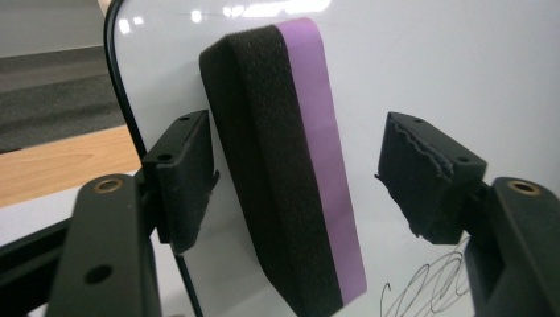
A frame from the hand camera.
From the viewpoint of this photo, the spot at pixel (322, 119) is 9.7cm away.
From the viewpoint of this photo, the spot at pixel (0, 202) is 30.6cm away.
From the viewpoint of this photo, the spot at pixel (433, 288) is 22.8cm away.
From the viewpoint of this photo, the spot at pixel (235, 99) is 9.1cm away.
From the viewpoint of this photo, the spot at pixel (441, 260) is 22.7cm away.
From the viewpoint of this photo, the spot at pixel (287, 284) is 10.9cm away.
The spot at pixel (86, 24) sits 125.0cm from the camera.
